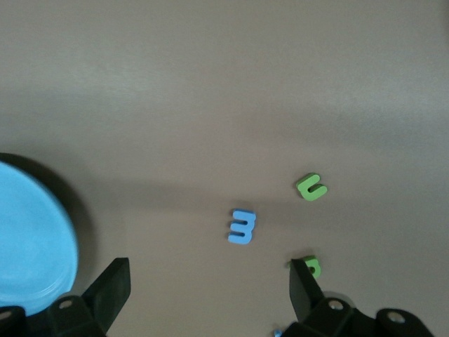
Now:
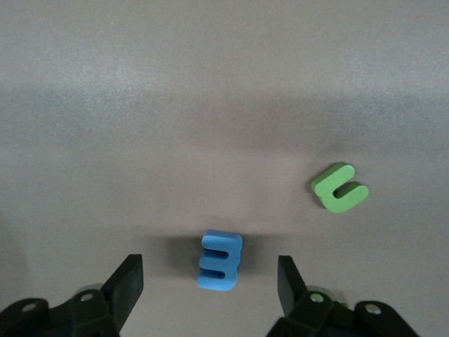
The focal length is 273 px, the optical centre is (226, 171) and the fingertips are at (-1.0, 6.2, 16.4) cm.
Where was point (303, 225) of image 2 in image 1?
[291, 208]
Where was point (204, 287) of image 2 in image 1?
[232, 241]
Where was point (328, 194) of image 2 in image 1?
[305, 190]
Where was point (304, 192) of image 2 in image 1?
[291, 188]
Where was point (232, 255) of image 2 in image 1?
[249, 223]
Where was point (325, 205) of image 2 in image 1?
[303, 196]
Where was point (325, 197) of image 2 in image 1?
[303, 192]
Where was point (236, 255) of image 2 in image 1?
[252, 223]
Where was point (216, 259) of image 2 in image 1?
[240, 225]
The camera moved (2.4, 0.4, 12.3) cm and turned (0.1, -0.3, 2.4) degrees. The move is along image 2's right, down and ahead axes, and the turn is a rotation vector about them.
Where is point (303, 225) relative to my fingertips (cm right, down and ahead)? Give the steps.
Same point in image 1: (291, 208)
Lens distortion: small
Corrected for the turn = (291, 208) rotated by (-0.1, 0.3, -2.4) degrees = (294, 206)
Disparity in y = 206 - 225 = -19 px
Pixels from centre = 206 - 171 = 35 px
Depth = (focal length · move down - pixels from centre · move ahead) / disparity = (273 · 0.4 - 35 · 12.3) / (-19) = (109.2 - 430.5) / (-19) = -321.3 / (-19) = 16.9 cm
Right of the camera = (x - centre x) · depth / focal length = (303 - 226) · 16.9 / 273 = 4.8 cm
Down from the camera = (y - centre y) · depth / focal length = (225 - 171) · 16.9 / 273 = 3.3 cm
From the fingertips = (right, down, depth) - fingertips = (4.8, 3.3, 16.9) - (-1.0, 6.2, 16.4) = (5.8, -2.9, 0.5) cm
Between the fingers? no
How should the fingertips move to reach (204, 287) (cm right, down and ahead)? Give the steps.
Same point in image 1: (232, 241)
Lens distortion: small
Corrected for the turn = (232, 241) rotated by (-0.1, 0.3, -2.4) degrees = (236, 241)
Disparity in y = 241 - 287 = -46 px
Pixels from centre = 241 - 171 = 70 px
Depth = (focal length · move down - pixels from centre · move ahead) / disparity = (273 · 0.4 - 70 · 12.3) / (-46) = (109.2 - 861) / (-46) = -751.8 / (-46) = 16.3 cm
Right of the camera = (x - centre x) · depth / focal length = (204 - 226) · 16.3 / 273 = -1.3 cm
Down from the camera = (y - centre y) · depth / focal length = (287 - 171) · 16.3 / 273 = 6.9 cm
From the fingertips = (right, down, depth) - fingertips = (-1.3, 6.9, 16.3) - (-1.0, 6.2, 16.4) = (-0.3, 0.7, -0.1) cm
Between the fingers? yes
